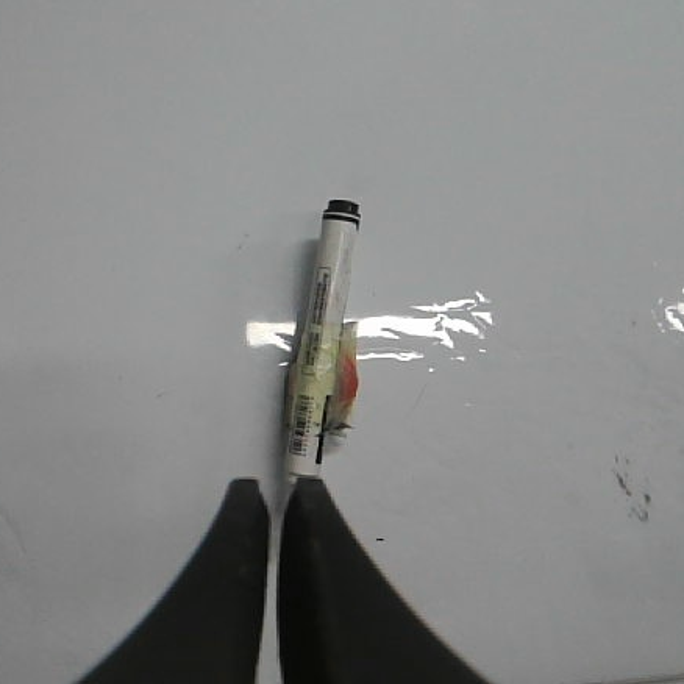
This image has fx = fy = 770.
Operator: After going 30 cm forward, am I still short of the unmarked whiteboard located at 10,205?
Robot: nope
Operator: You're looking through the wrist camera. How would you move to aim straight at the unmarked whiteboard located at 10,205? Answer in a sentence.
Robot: Lining the jaws up with the unmarked whiteboard located at 10,205 requires a translation of 11 cm to the left and 0 cm up.
